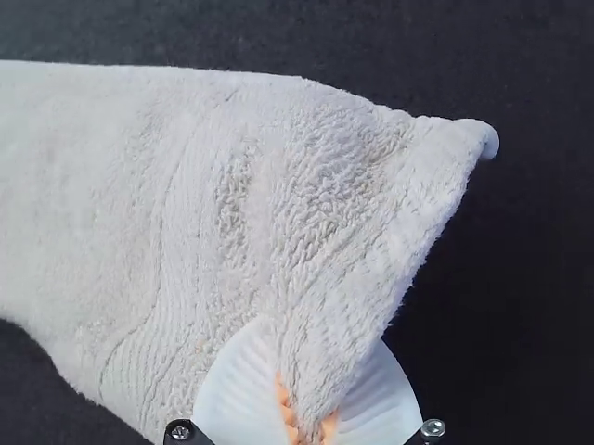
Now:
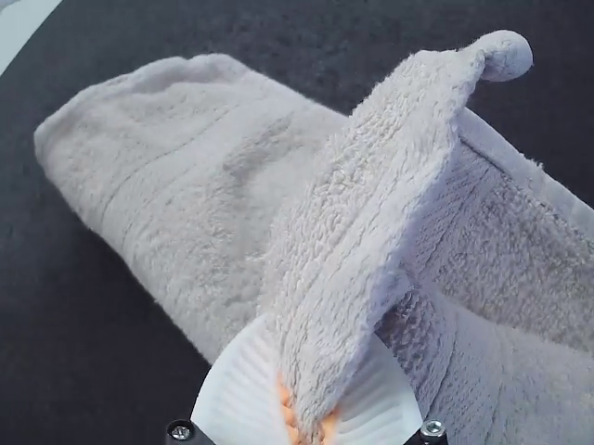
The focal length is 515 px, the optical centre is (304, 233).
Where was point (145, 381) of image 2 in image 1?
out of view
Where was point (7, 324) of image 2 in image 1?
out of view
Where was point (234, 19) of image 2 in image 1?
out of view
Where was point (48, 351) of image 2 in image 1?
out of view
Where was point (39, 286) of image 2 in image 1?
out of view
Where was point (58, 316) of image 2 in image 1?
out of view
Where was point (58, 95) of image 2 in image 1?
out of view
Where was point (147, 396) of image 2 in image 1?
out of view
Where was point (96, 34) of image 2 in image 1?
out of view
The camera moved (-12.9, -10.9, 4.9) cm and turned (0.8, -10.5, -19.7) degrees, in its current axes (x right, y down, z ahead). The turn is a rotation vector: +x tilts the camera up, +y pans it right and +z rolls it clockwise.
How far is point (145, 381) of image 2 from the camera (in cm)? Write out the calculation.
Match in image 1: out of view, so can't triangulate
Depth: about 22.6 cm
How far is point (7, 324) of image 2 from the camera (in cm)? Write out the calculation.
Match in image 1: out of view, so can't triangulate
Depth: about 27.8 cm
